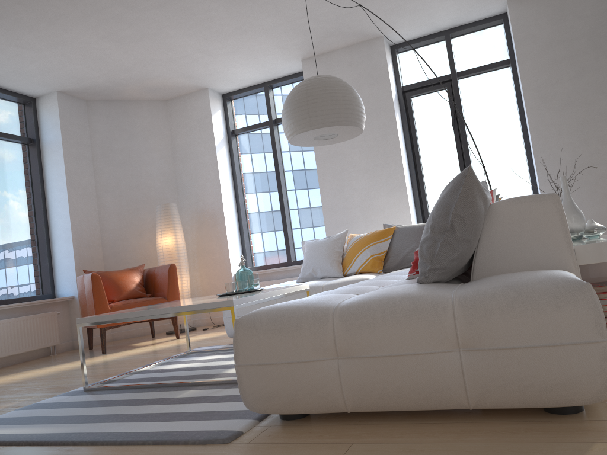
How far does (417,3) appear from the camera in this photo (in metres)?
5.22

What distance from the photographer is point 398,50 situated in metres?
6.19

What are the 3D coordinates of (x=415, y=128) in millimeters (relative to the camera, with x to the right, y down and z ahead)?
(1318, -1165, 6168)

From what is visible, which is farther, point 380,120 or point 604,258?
point 380,120

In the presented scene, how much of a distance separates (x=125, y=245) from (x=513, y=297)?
224 inches

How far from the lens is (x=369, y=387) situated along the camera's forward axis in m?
1.77

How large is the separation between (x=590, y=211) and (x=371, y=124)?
2390 mm

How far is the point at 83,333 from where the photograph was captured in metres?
5.95

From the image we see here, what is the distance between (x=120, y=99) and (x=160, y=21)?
209 cm

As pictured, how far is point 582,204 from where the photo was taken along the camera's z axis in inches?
200

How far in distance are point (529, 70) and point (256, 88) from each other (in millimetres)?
3276

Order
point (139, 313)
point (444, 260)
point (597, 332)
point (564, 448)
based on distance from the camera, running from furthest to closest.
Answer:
1. point (139, 313)
2. point (444, 260)
3. point (597, 332)
4. point (564, 448)

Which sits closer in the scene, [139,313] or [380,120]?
[139,313]

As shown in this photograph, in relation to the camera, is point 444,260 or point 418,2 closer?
point 444,260

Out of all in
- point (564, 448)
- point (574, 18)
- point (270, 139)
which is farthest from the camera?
point (270, 139)

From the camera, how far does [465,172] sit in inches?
77.2

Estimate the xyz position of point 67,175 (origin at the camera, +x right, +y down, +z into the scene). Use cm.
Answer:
(-274, -61, 610)

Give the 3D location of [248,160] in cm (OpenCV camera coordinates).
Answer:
(-73, -90, 700)

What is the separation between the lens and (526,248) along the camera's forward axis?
2067mm

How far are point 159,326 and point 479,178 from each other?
13.9 ft

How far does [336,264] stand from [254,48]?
2.63 meters

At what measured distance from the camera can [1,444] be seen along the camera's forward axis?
2195mm

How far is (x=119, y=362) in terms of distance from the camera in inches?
170
